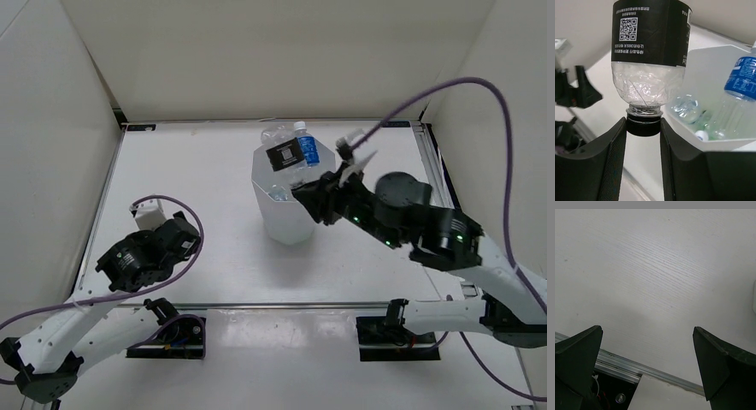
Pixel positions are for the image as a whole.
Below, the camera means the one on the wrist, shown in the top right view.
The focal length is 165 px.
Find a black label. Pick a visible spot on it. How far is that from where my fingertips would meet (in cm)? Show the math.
Where the fingertips would meet: at (643, 121), depth ≈ 14.9 cm
Black label: at (649, 33), depth ≈ 10.5 cm
Ahead = object depth - fingertip depth = 10.5 - 14.9 = -4.4 cm
Right of the fingertips ≈ 0.6 cm
Down from the fingertips ≈ -6.1 cm
Distance = √(ahead² + right² + down²) = √((-4.4)² + 0.6² + (-6.1)²) = 7.5 cm
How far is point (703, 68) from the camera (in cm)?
38.6
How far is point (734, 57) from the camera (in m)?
0.35
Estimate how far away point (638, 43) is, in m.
0.11
